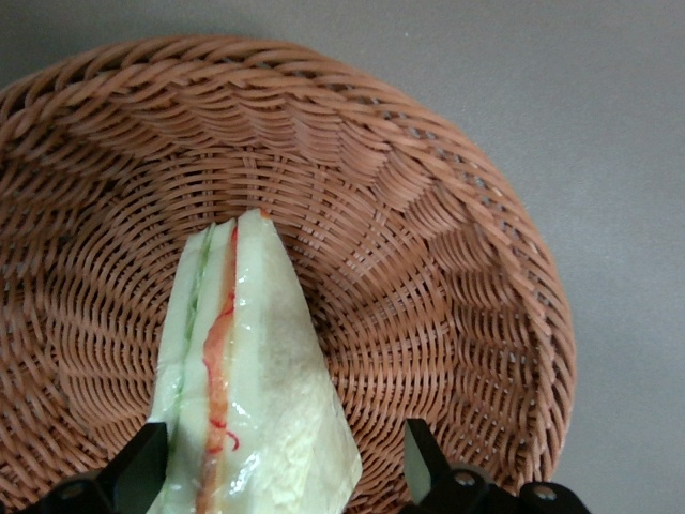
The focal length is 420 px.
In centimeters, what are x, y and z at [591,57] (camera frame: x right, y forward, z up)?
(11.0, 18.5, 9.2)

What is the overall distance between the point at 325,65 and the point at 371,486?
22.1 centimetres

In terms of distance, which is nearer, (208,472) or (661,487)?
(208,472)

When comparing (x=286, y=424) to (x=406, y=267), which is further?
(x=406, y=267)

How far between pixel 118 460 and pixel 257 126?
0.406ft

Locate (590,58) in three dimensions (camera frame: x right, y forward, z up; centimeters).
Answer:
(11.0, 18.5, 9.2)

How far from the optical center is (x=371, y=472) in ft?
0.770

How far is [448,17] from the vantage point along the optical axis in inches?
7.15

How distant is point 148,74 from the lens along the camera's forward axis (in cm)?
13.6

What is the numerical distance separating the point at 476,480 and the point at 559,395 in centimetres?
8.9

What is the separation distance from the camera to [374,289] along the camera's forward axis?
0.201 m

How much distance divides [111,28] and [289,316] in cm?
15.4

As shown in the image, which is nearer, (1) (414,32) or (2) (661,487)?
(1) (414,32)

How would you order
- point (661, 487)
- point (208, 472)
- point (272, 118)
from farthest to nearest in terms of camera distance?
point (661, 487) → point (272, 118) → point (208, 472)

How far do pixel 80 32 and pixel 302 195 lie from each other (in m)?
0.124

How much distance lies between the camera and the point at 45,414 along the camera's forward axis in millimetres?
222

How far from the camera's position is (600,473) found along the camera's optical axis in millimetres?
253

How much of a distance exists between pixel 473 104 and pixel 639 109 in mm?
77

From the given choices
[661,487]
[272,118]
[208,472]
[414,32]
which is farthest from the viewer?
[661,487]

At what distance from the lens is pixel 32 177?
0.553 ft

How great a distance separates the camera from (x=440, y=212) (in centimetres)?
16.6

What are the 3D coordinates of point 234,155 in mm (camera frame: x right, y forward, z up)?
(-49, 185, 47)

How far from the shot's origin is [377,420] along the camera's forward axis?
224 mm
